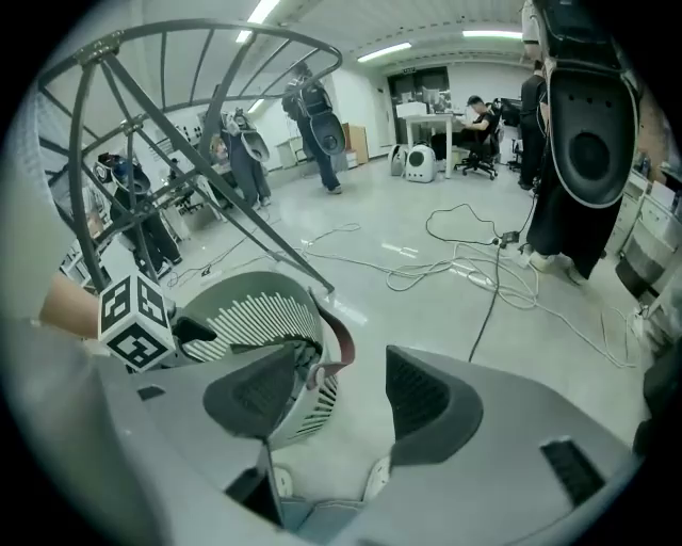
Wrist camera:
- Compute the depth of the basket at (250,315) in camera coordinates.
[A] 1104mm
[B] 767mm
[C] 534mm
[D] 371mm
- D
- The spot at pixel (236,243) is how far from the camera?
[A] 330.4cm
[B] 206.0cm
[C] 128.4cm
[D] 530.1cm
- C
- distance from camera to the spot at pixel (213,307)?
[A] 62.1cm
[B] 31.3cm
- B
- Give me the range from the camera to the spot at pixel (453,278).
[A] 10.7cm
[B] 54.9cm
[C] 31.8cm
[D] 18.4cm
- B
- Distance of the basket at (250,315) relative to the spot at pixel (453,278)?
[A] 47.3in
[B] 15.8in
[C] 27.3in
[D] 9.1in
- C
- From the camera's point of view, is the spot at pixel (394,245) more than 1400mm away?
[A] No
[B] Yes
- A
